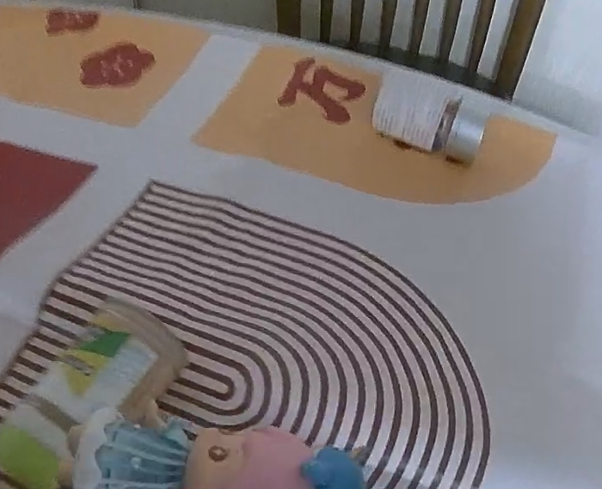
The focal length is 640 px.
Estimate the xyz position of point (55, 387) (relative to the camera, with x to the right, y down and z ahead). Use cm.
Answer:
(-9.2, 5.2, 22.4)

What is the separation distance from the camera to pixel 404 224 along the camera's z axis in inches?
13.84

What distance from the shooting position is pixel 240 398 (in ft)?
0.893

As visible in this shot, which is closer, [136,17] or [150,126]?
[150,126]

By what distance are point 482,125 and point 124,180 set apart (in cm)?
21.1

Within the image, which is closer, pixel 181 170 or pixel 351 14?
pixel 181 170

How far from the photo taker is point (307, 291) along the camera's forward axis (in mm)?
316

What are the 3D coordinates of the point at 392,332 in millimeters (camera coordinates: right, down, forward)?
(44, 41, 302)

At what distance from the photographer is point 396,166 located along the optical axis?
1.263 feet

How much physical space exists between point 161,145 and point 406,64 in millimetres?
803

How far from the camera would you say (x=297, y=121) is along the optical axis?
40.4 centimetres

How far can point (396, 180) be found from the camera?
0.375 metres

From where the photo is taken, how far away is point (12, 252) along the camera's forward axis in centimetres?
31.7

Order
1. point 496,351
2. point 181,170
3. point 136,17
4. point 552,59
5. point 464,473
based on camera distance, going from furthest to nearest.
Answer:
point 552,59 → point 136,17 → point 181,170 → point 496,351 → point 464,473

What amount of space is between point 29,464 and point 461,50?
3.437 ft

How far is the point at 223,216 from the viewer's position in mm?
348

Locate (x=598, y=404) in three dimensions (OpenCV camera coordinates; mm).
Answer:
(147, 71, 281)

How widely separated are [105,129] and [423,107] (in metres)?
0.199

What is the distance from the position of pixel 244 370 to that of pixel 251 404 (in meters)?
0.017

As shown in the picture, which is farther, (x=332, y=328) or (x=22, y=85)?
(x=22, y=85)

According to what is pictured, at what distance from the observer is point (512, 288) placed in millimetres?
326

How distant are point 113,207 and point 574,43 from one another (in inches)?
36.66

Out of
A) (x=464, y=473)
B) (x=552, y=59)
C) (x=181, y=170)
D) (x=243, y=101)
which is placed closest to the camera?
(x=464, y=473)
